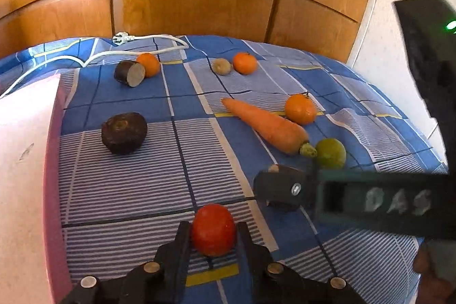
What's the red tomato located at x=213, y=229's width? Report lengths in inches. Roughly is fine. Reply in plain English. Just about 1 inch.
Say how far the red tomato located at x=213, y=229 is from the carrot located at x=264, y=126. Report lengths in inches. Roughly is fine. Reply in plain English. Looks like 5 inches.
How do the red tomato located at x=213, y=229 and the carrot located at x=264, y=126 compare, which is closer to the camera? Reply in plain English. The red tomato sits closer.
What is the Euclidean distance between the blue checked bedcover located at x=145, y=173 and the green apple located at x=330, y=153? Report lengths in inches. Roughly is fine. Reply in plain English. Around 6 inches.
